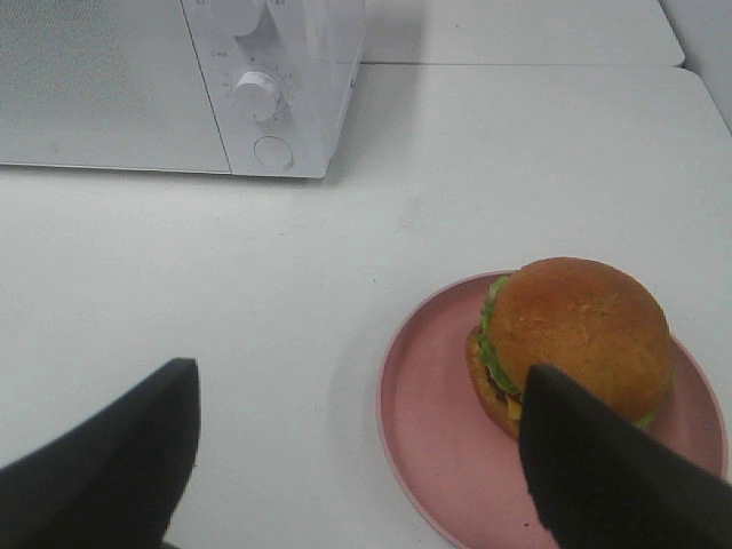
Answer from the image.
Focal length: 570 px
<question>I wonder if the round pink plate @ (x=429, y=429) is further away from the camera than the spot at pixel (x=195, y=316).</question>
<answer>No.</answer>
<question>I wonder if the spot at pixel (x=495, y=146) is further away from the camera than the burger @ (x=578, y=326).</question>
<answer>Yes.</answer>
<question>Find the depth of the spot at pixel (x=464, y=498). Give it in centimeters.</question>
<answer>Roughly 34.5 cm.</answer>
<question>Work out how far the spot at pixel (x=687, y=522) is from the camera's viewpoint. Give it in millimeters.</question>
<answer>About 70 mm from the camera.</answer>
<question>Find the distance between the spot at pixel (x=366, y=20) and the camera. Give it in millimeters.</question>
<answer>Approximately 704 mm.</answer>
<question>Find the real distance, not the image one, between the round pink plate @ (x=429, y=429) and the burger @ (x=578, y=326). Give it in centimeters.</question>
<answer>Straight line: 12.5 cm.</answer>
